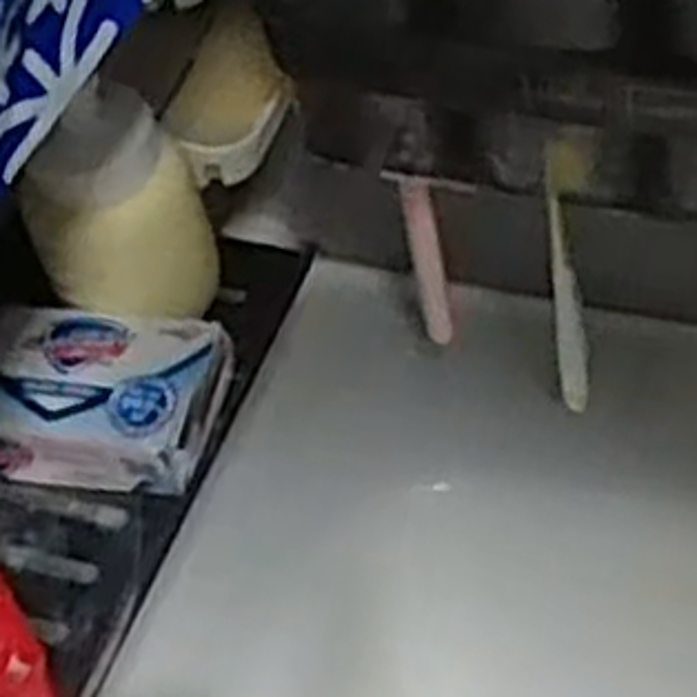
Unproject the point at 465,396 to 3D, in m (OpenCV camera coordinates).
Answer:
(0.060, 0.024, 0.779)

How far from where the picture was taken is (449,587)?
0.758 metres

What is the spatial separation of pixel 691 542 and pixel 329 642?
0.602 feet

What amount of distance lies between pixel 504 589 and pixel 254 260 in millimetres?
224

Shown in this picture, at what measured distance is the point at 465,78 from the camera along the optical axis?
0.519 m

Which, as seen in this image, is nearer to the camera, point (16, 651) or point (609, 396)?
point (16, 651)

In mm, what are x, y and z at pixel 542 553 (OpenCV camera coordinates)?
(96, 101, 753)

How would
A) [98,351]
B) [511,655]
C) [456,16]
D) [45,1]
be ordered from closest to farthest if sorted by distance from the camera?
[45,1] < [456,16] < [98,351] < [511,655]

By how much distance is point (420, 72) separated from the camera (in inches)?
20.59

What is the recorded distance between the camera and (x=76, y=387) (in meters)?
0.561

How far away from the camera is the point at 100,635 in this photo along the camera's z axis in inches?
21.42

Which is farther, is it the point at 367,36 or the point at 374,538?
the point at 374,538

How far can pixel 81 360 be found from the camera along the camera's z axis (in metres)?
0.568

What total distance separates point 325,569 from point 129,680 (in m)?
0.104

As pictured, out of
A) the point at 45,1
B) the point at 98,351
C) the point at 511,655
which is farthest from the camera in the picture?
the point at 511,655

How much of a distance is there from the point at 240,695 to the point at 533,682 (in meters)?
0.142

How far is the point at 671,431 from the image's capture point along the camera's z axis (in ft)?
2.462

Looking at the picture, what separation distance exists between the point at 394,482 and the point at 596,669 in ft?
0.439

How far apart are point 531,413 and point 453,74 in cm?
28.6

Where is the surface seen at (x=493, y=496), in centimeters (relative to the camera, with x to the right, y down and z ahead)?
(7.2, 7.3, 75.5)

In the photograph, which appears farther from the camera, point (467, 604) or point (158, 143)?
point (467, 604)

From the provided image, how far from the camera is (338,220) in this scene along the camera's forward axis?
810 mm

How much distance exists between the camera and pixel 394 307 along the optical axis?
2.679ft
